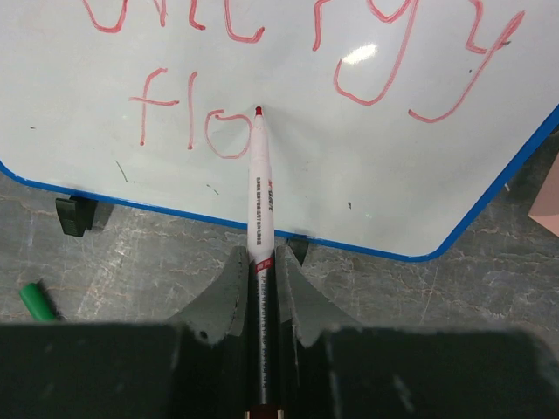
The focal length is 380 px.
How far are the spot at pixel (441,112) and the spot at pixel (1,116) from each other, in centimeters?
It's about 23.5 centimeters.
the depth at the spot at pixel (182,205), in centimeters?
Around 25.0 centimeters.
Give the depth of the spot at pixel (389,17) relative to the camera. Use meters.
It's 0.151 meters away.
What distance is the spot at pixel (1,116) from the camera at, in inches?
About 8.1 inches from the camera.
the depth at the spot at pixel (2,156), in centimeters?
About 23.1 centimeters from the camera.
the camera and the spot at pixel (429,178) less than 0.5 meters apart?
Yes.
